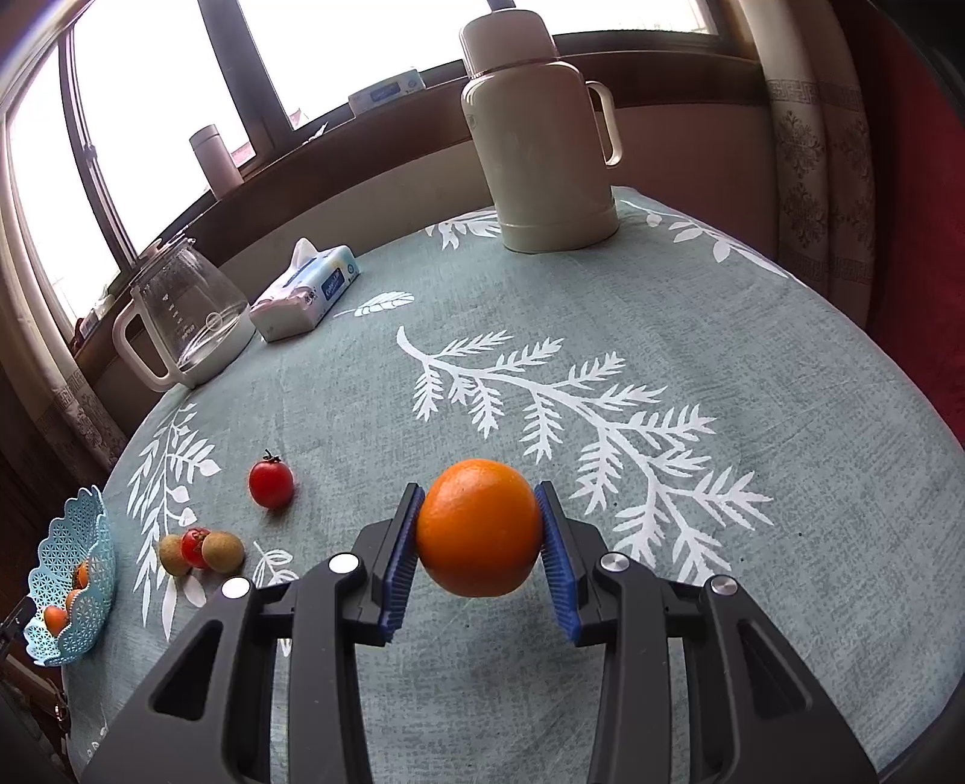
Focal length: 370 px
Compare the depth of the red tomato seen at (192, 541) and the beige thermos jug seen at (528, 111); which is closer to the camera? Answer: Going with the red tomato.
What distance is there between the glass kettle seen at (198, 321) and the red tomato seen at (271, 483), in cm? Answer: I get 37.9 centimeters.
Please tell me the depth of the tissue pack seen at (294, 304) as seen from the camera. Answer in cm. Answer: Depth: 35.1 centimeters.
